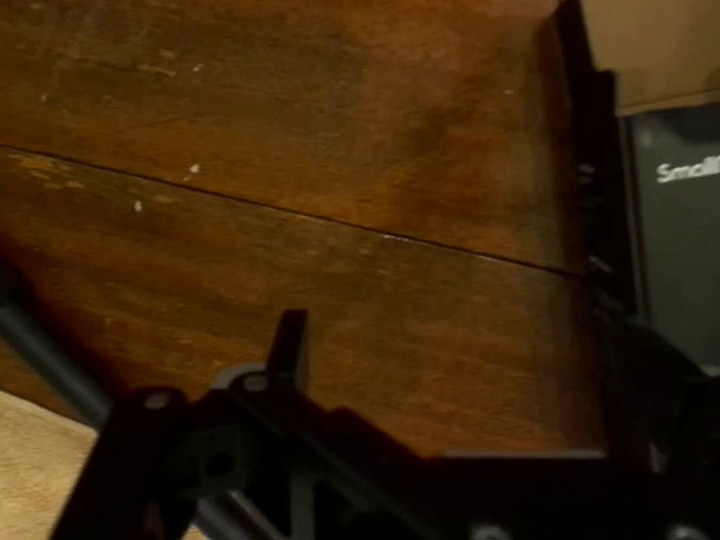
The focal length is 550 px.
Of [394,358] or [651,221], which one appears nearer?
[651,221]

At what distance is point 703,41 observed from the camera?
0.249m

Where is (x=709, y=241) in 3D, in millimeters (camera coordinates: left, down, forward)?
(-125, -10, 198)

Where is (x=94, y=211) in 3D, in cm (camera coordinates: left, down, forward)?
(14.6, -3.2, 30.1)

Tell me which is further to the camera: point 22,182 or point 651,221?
point 22,182

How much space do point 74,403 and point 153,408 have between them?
248 millimetres

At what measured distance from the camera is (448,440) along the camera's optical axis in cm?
31.4

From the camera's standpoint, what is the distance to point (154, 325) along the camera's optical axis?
1.033 feet

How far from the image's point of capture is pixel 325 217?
0.290 m

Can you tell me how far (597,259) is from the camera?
0.825 feet

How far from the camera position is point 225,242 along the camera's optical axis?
298 mm

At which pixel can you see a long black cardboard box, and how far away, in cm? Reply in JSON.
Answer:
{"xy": [699, 232], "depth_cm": 19.8}

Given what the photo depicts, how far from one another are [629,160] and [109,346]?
0.286 metres

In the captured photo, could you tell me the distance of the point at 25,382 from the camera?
33.2 cm

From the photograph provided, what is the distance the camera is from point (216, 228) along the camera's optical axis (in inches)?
11.68

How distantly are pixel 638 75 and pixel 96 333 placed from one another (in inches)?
12.42

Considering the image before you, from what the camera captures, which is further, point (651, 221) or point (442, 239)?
point (442, 239)

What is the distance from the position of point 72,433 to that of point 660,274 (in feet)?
1.090
